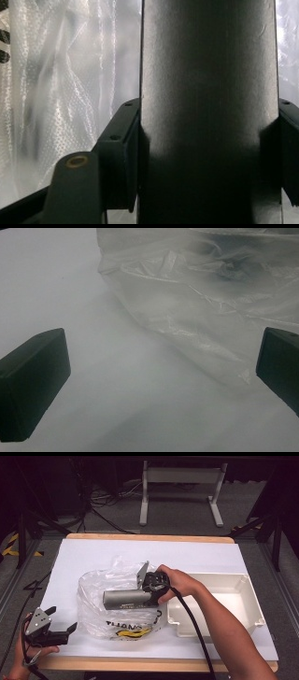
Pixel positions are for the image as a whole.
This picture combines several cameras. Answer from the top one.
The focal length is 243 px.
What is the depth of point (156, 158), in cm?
8.1
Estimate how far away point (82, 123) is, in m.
0.122
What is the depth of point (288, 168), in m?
0.077
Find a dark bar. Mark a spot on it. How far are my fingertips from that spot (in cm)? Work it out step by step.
Where the fingertips would meet: at (203, 112), depth: about 11.2 cm
Dark bar: at (208, 76), depth: about 8.4 cm
Ahead = object depth - fingertip depth = 8.4 - 11.2 = -2.8 cm
Right of the fingertips: about -0.1 cm
Down from the fingertips: about -1.4 cm
Distance = sqrt(ahead^2 + right^2 + down^2) = sqrt((-2.8)^2 + (-0.1)^2 + (-1.4)^2) = 3.1 cm
